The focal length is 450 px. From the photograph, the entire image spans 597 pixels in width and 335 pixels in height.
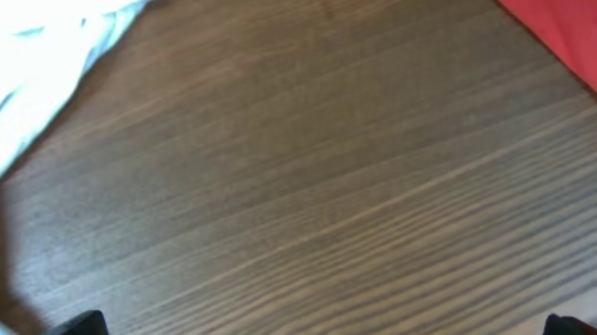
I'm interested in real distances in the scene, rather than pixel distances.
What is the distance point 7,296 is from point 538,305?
1.143ft

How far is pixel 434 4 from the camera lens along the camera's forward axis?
301 mm

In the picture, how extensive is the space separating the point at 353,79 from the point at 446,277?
14.4 centimetres

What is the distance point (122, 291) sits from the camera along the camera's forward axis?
0.30 metres

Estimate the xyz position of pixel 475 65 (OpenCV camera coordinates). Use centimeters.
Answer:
(12.0, -6.9, 29.4)

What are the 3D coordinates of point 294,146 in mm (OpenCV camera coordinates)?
(-2, -14, 302)

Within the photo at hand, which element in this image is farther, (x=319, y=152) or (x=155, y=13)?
(x=155, y=13)

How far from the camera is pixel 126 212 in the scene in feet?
1.02

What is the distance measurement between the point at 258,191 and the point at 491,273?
0.16m

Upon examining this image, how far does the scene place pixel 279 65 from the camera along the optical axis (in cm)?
30.8

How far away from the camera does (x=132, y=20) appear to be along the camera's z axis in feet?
1.06

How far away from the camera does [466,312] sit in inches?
10.98

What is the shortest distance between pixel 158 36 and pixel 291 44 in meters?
0.09

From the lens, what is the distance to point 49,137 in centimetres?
32.1

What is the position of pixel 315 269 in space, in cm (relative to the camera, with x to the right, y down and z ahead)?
(1.2, 6.6, 29.2)

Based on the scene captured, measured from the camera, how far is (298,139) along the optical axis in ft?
0.99

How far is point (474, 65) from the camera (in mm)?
294

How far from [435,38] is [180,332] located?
25.9 centimetres

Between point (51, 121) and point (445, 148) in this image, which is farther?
point (51, 121)

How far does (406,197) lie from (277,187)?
0.279 ft

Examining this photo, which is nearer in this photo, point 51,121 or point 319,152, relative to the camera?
point 319,152
